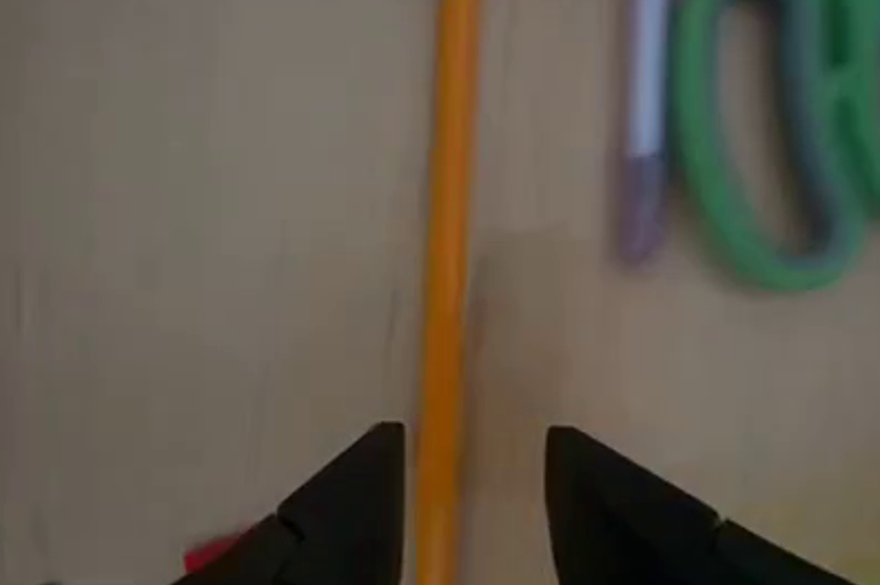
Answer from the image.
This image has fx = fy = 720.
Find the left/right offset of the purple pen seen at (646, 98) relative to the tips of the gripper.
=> 4 cm to the right or so.
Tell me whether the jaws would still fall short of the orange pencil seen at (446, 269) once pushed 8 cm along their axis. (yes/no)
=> No
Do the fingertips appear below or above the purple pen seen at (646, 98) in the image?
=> In the image, the fingertips are below the purple pen seen at (646, 98).
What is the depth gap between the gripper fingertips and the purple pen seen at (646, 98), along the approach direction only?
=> Approx. 7 cm.
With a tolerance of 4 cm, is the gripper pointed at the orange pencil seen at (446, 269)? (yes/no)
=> Yes
